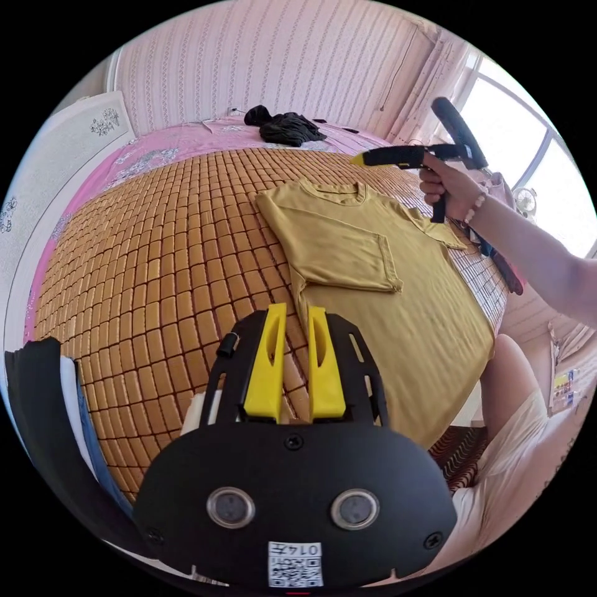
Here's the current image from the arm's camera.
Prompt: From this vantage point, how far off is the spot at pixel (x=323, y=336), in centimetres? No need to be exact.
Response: The spot at pixel (x=323, y=336) sits about 9cm away.

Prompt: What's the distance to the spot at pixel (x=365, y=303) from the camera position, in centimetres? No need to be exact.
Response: Estimated at 24cm.

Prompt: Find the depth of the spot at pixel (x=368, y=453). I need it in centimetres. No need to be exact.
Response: Looks like 4cm.

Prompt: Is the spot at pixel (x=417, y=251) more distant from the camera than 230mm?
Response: Yes.

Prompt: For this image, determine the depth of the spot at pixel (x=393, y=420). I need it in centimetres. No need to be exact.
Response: 18cm or so.

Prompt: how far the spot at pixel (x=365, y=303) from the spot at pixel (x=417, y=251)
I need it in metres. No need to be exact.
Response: Looks like 0.23m.

